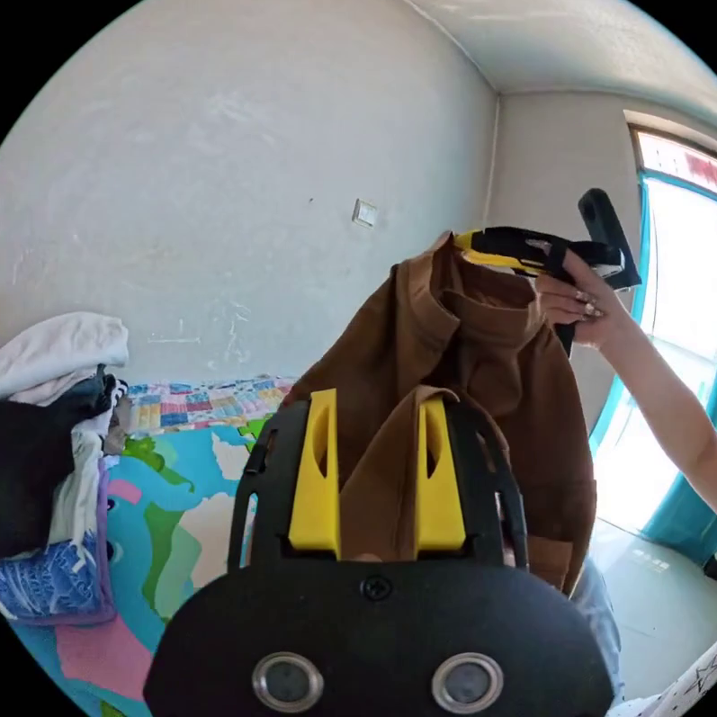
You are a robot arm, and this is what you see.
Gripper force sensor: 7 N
What is the true 3D distance from the spot at pixel (548,208) to the play mat at (174,505)?

80.3in

What's farther from the viewpoint: the spot at pixel (548,208) or the play mat at (174,505)?

the spot at pixel (548,208)

Tell me the distance from the viewpoint to the spot at pixel (352,302).

42.4in

Please report the distance between the lens and the spot at pixel (157,337).

26.0in

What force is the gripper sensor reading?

7 N

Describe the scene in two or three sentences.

A black and yellow gripper is in front of a brown garment, and a person's hand holds a similar tool at the top of the garment. A pile of clothes sits on the left beside a colorful mat. The room has plain pale walls, and bright light comes in on the right past blue-green curtains.

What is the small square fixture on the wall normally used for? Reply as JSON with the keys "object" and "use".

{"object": "wall switch", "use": "turning lights on and off"}

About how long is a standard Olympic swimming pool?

50 metres

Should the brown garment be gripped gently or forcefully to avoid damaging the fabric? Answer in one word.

Gently

